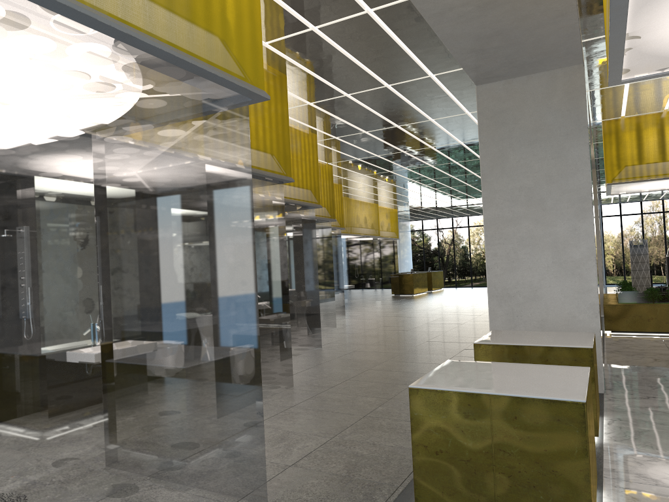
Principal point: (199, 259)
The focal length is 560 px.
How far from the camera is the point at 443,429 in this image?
4.73 metres

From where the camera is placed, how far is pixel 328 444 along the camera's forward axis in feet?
23.0

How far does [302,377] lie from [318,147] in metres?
8.41

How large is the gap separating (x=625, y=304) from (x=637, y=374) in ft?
20.9

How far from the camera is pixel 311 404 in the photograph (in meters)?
9.03

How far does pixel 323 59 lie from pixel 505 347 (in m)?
5.70

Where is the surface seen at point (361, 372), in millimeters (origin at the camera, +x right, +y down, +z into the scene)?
(3374, 2344, 11599)

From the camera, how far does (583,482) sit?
4152 millimetres

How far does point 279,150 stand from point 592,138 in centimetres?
1031

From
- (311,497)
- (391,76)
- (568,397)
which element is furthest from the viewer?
(391,76)

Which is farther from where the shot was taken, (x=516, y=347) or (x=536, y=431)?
(x=516, y=347)

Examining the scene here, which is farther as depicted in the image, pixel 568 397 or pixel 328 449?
pixel 328 449

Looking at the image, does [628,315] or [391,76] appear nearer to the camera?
[391,76]

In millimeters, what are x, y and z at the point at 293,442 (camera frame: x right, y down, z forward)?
(1203, 2337, 7136)

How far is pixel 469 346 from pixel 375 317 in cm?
915

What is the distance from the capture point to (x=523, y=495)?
4.38 metres

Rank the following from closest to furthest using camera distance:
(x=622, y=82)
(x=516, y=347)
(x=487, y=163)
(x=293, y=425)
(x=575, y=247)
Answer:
1. (x=622, y=82)
2. (x=516, y=347)
3. (x=293, y=425)
4. (x=575, y=247)
5. (x=487, y=163)

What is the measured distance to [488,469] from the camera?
14.9 feet

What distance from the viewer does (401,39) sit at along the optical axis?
915 cm

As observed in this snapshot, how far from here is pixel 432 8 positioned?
22.7ft

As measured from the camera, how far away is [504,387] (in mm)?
4675

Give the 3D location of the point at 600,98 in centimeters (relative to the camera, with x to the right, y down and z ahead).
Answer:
(942, -378, 1308)

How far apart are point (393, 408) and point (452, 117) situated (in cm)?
889
